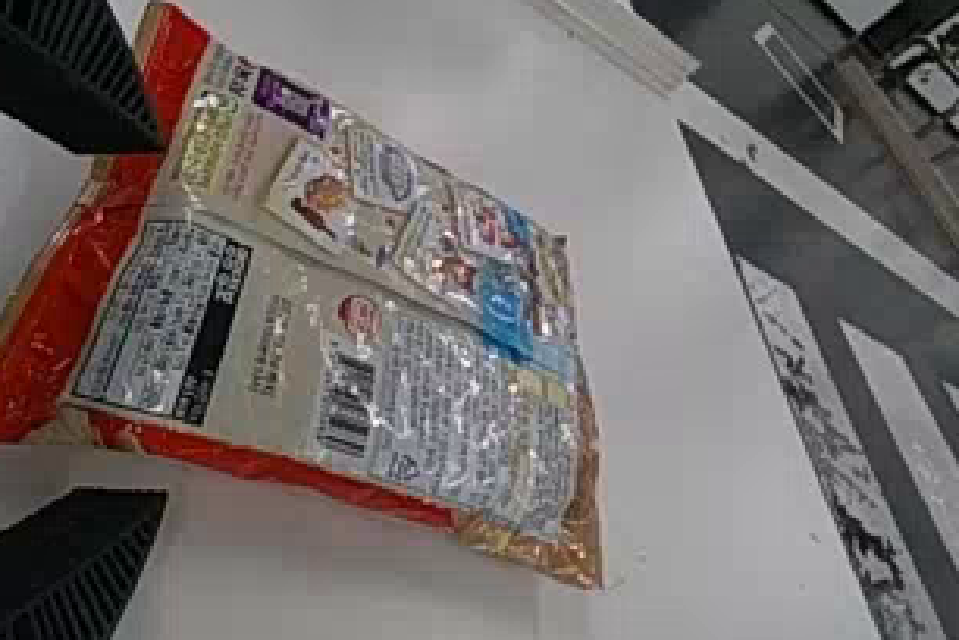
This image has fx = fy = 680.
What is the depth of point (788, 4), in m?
7.660
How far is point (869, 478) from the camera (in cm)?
232.2
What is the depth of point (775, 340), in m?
2.478
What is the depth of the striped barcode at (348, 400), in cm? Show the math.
Real span ≈ 3.0 cm
Edge pixels: (340, 454), (356, 358)
Span in pixels = √((356 - 340)² + (454 - 358)²) = 97 px
Depth = focal length · real span / span in pixels = 680 · 3.0 / 97 = 21.0 cm
